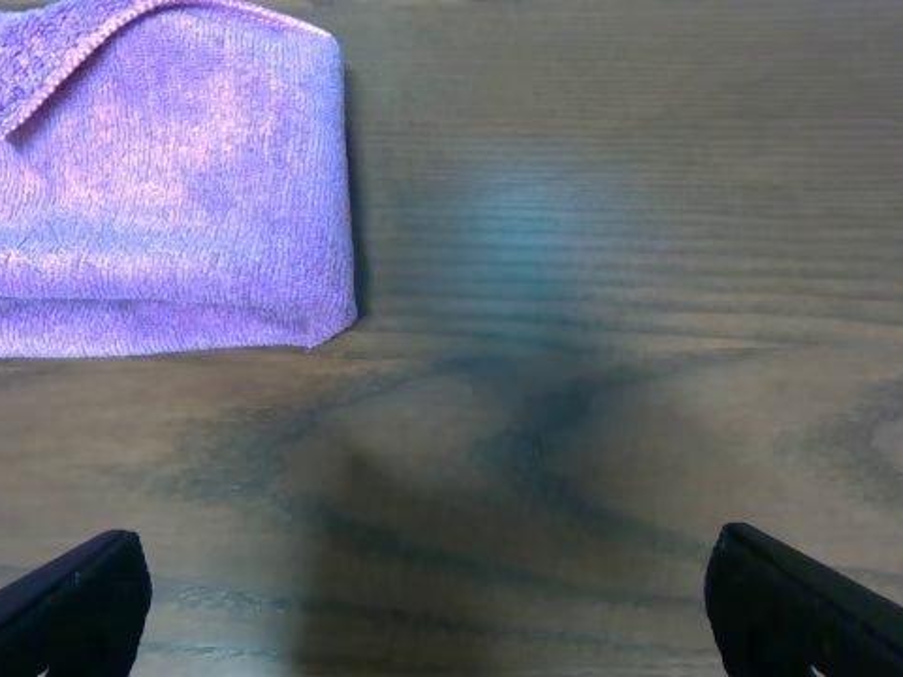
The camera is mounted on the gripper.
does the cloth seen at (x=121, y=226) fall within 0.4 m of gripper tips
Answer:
yes
